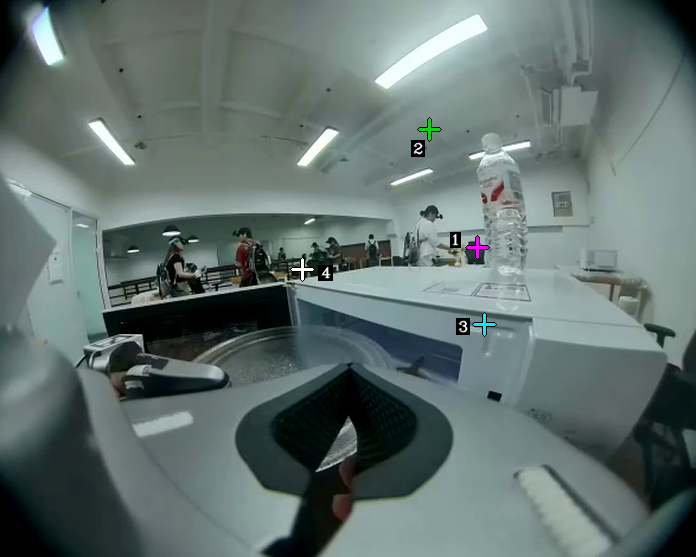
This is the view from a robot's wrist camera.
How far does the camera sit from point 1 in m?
3.51 meters
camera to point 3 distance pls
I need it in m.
0.10 meters
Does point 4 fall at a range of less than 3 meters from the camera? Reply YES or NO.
NO
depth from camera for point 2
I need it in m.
2.85 meters
